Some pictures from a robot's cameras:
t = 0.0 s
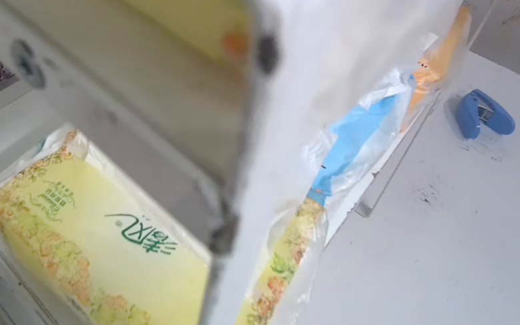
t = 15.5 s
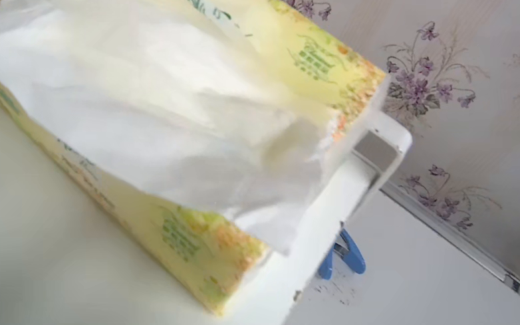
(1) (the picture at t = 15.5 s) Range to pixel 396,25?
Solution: The camera is separated from pixel 396,25 by 61.6 cm.
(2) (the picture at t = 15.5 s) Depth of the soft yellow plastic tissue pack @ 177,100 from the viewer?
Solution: By my estimate, the soft yellow plastic tissue pack @ 177,100 is 12.5 cm from the camera.
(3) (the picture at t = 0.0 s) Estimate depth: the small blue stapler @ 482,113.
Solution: The camera depth at the small blue stapler @ 482,113 is 57.7 cm.
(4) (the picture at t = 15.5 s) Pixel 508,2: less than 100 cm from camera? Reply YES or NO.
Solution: YES
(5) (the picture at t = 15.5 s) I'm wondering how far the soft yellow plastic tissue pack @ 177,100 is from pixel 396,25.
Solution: A string stretched from pixel 396,25 to the soft yellow plastic tissue pack @ 177,100 would measure 55.3 cm.
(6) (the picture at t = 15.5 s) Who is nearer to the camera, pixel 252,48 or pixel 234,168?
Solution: Of pixel 252,48 and pixel 234,168, the camera is closer to pixel 234,168.
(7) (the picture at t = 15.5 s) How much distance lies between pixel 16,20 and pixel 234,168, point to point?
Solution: Measured in 3D, the distance from pixel 16,20 to pixel 234,168 is 7.4 cm.
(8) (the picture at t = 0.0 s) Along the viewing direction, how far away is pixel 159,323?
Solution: In camera coordinates, pixel 159,323 has a depth of 16.9 cm.
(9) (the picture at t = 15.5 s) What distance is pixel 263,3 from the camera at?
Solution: Pixel 263,3 is at a depth of 16.8 cm.
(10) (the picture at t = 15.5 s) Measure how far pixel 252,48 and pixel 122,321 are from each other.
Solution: The distance from pixel 252,48 to pixel 122,321 is 9.3 cm.
